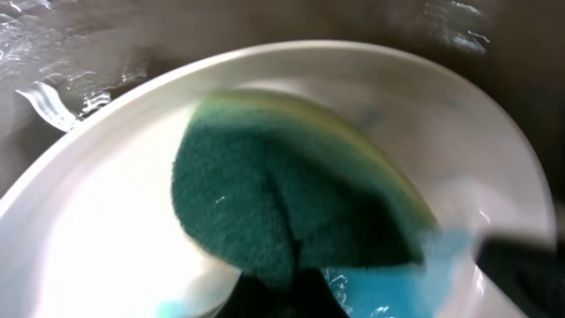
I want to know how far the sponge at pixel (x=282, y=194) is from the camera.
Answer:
Its depth is about 9.0 centimeters.
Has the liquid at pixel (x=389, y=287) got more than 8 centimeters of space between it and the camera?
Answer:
Yes.
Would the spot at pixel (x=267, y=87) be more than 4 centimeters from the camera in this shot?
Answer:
Yes.
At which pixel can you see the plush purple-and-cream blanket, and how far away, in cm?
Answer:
I don't see the plush purple-and-cream blanket anywhere in the frame.
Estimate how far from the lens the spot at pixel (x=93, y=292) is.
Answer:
Depth: 9.1 centimeters.
